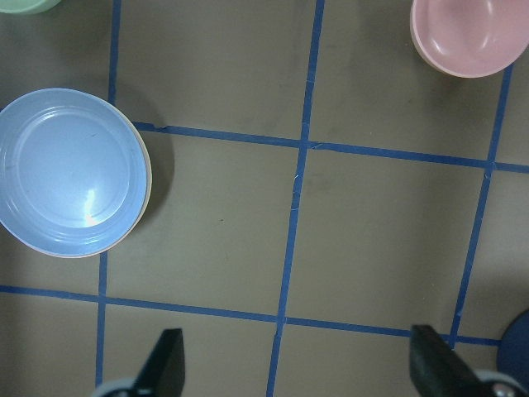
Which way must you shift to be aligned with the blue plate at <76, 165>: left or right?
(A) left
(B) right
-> (A) left
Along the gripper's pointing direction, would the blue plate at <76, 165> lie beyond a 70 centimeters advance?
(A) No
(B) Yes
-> (A) No
